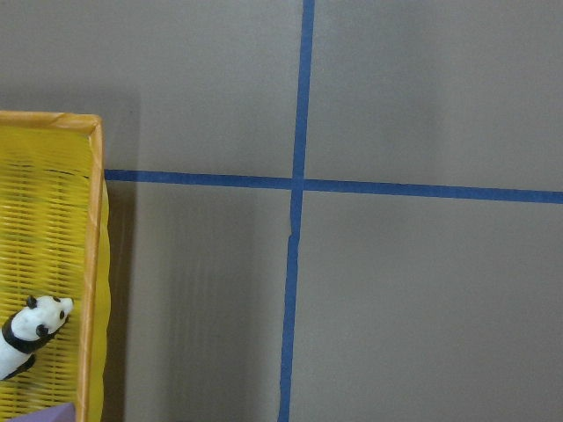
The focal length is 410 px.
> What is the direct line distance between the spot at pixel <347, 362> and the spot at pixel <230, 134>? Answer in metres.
0.226 metres
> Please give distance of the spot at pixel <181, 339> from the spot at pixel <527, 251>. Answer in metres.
It's about 0.310 metres.
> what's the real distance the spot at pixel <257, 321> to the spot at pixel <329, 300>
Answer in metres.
roughly 0.067 metres
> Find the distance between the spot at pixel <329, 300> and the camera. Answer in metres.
The depth is 0.357 metres.
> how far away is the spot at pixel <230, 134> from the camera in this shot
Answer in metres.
Roughly 0.362 metres from the viewpoint.
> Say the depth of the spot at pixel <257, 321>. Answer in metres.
It's roughly 0.361 metres from the lens.
